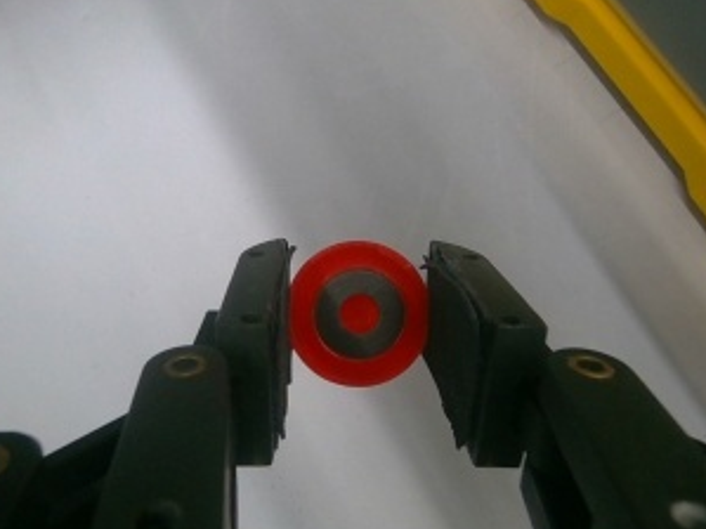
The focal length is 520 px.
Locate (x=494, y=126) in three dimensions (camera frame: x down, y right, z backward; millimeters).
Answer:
(-58, 59, -222)

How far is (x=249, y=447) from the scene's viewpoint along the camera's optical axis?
0.254 ft

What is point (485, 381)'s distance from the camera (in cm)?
7.9

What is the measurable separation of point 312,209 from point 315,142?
0.029 m

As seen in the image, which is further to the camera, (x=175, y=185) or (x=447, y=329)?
(x=175, y=185)

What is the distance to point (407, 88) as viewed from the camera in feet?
0.733

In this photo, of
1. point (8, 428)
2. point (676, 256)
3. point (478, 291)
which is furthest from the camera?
point (676, 256)

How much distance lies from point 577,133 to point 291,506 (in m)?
0.189

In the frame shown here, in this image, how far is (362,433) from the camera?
192 mm

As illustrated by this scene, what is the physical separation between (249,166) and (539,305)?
0.424 ft

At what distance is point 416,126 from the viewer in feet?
0.721

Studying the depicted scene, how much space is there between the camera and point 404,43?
22.8 centimetres

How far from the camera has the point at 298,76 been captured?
0.222 meters

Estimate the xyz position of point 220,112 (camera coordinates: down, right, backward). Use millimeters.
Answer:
(-65, -57, -216)

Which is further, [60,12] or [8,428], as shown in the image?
[60,12]

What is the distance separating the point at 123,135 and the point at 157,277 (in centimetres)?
6.4

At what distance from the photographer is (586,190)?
0.217 m

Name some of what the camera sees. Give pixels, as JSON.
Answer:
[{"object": "small red ring", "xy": [360, 315]}]
